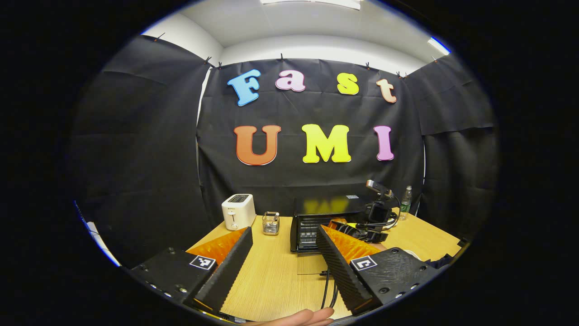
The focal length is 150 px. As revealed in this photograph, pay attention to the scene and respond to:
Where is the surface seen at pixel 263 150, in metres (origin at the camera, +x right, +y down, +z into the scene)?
(-0.156, -0.111, 0.892)

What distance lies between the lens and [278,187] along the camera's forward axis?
0.88 meters

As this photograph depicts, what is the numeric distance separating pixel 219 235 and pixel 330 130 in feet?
3.05

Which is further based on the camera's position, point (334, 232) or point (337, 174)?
point (337, 174)

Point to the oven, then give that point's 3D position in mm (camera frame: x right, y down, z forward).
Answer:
[325, 206], at (133, 159, 476)

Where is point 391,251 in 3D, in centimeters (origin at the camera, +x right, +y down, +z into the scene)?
(7.1, 6.6, 6.2)

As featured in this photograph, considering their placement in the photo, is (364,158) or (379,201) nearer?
(379,201)

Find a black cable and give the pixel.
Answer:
(325, 293)

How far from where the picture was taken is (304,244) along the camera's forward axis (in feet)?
1.41

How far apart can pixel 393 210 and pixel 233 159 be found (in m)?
1.08

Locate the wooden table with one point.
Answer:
(276, 276)

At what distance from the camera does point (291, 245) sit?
1.381ft

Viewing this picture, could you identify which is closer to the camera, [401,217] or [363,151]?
[401,217]

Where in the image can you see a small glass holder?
(270, 222)

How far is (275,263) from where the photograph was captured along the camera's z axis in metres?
0.37

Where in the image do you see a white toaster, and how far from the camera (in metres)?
[238, 211], 0.556 metres

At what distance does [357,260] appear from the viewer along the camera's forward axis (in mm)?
65

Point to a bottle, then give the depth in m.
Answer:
(405, 208), 0.515 m

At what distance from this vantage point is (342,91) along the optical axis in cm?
87.5

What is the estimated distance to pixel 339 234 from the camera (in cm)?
11.6

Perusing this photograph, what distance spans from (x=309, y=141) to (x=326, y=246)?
834 millimetres

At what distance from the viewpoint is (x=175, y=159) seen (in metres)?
0.64

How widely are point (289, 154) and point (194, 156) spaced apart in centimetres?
61.2
